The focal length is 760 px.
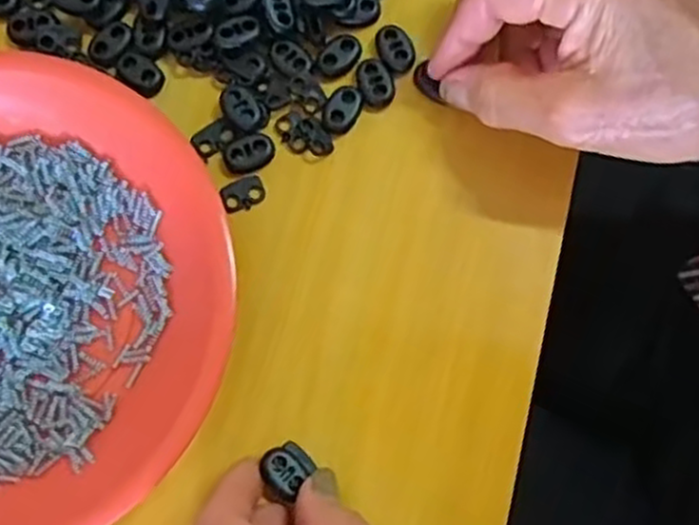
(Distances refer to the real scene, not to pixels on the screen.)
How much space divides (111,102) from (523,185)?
0.175m

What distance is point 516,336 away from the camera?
320mm

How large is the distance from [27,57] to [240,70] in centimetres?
8.6

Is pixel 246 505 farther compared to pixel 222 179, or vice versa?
pixel 222 179

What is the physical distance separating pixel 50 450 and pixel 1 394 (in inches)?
1.18

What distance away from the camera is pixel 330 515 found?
274 mm

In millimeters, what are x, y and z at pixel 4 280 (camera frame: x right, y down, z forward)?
(-138, 7, 304)

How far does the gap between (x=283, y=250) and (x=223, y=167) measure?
1.74 inches

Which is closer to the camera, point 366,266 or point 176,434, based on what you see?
point 176,434

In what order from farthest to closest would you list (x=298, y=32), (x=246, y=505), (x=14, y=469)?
(x=298, y=32) > (x=14, y=469) > (x=246, y=505)

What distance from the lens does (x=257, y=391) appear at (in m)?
0.305

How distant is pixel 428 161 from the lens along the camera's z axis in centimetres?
32.6

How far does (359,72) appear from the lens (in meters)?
0.328

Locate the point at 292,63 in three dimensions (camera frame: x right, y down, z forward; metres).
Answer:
(-0.025, -0.087, 0.330)

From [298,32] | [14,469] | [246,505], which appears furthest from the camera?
[298,32]

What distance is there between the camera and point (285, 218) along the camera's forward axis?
322 millimetres

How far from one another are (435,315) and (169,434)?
11.8cm

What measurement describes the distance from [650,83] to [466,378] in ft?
0.443

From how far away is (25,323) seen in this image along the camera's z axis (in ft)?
0.990

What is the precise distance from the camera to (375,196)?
1.062 feet

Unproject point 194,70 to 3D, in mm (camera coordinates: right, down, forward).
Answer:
(-68, -84, 332)

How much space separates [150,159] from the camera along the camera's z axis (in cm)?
30.7

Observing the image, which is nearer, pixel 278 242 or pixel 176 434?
pixel 176 434
